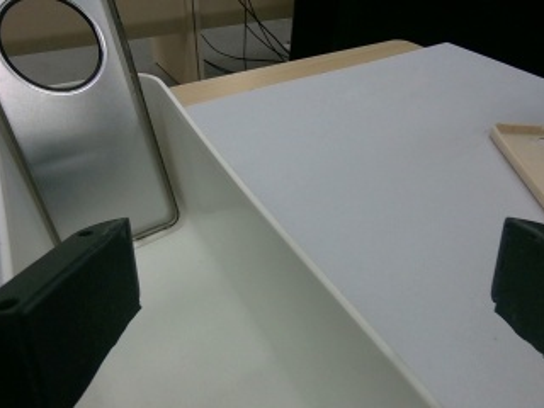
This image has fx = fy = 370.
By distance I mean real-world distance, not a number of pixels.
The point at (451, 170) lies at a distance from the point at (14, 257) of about 338 mm.
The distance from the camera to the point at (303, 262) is 135 mm.
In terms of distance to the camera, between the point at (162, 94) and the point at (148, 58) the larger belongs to the point at (148, 58).
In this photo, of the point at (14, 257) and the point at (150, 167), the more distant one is the point at (150, 167).
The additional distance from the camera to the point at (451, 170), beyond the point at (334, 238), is 74 mm.
